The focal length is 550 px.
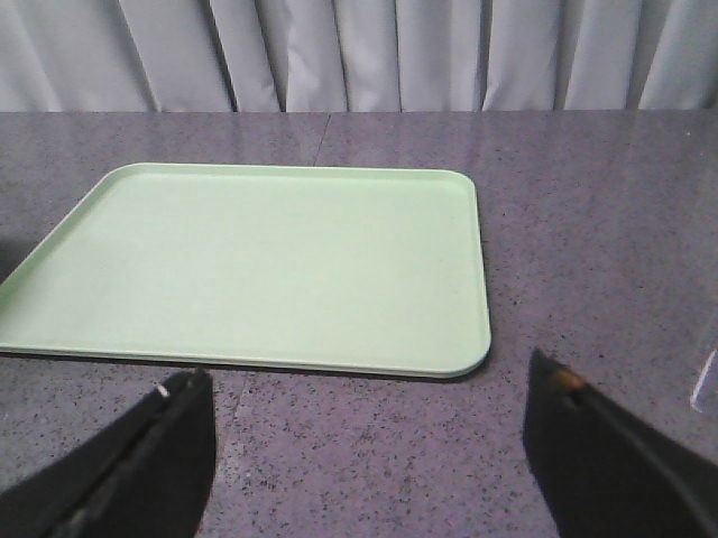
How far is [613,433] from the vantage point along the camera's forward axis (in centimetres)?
8.3

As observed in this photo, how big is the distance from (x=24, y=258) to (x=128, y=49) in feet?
1.119

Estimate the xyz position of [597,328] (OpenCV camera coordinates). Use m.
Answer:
(0.171, 0.051, 0.393)

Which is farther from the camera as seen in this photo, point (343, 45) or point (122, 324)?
point (343, 45)

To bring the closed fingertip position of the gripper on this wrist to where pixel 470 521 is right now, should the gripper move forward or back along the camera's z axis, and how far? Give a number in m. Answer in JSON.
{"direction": "forward", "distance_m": 0.171}

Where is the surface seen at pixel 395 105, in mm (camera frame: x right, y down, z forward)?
(52, -195, 719)

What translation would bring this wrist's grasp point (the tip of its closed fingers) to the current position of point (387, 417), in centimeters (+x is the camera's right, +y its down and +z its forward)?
(1.7, 6.7, 22.4)

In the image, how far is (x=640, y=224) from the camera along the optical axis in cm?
49.3

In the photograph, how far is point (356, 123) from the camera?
695 millimetres

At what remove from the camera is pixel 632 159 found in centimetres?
58.8

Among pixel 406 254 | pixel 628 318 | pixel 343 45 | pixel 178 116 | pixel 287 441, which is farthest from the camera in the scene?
pixel 178 116

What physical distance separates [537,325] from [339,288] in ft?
0.491

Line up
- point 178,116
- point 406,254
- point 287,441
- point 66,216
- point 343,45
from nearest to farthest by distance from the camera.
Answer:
point 287,441 → point 406,254 → point 66,216 → point 343,45 → point 178,116

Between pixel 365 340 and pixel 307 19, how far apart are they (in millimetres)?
441

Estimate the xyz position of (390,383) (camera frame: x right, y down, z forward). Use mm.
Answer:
(23, 83, 361)

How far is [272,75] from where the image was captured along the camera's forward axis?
0.719 metres

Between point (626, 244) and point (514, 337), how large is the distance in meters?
0.157

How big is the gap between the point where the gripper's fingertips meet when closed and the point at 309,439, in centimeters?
22.9

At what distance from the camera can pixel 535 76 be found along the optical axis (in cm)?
67.9

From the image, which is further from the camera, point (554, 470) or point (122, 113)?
point (122, 113)

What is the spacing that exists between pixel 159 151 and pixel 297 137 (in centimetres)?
16.1

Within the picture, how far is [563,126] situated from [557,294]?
0.314m

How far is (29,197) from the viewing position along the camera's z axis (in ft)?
1.888

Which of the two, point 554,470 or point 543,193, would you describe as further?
point 543,193

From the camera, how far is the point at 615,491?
0.079 metres

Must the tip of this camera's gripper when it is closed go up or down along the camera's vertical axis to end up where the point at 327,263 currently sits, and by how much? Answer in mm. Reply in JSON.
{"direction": "up", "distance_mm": 25}

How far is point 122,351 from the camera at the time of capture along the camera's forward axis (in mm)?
376
